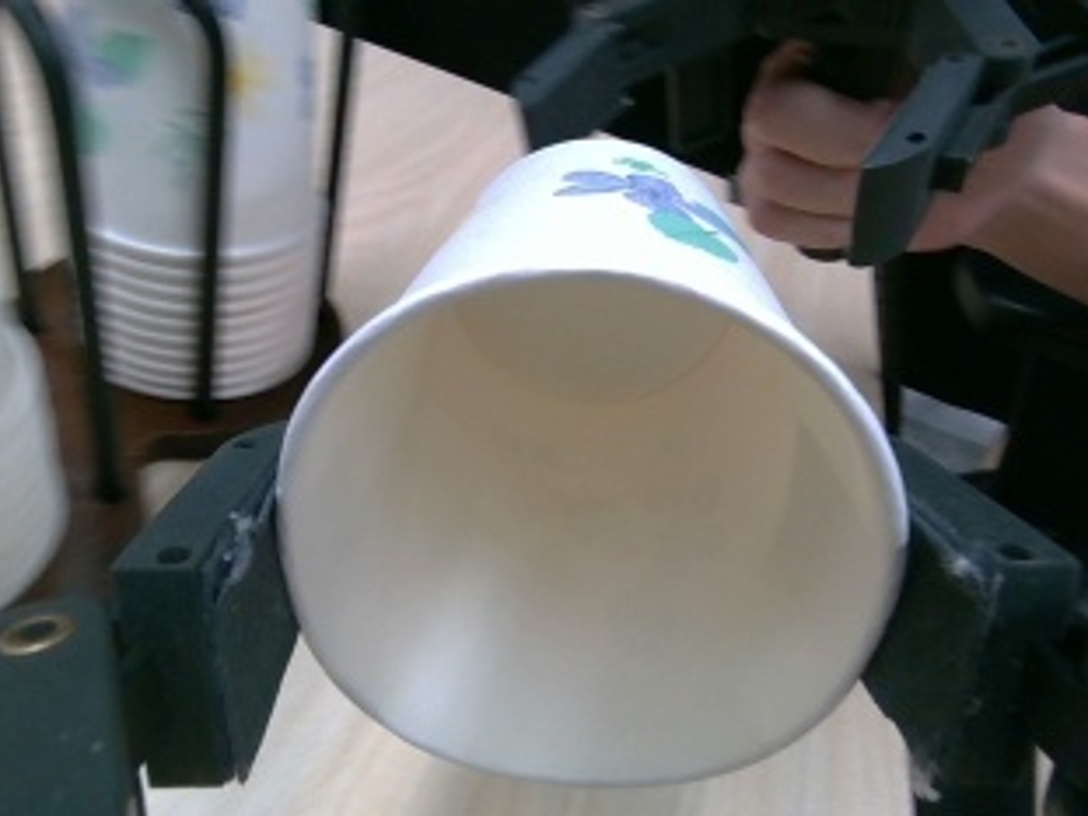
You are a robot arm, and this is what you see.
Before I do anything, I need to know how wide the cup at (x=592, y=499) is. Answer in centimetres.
6.0 centimetres
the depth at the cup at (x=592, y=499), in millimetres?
121 millimetres
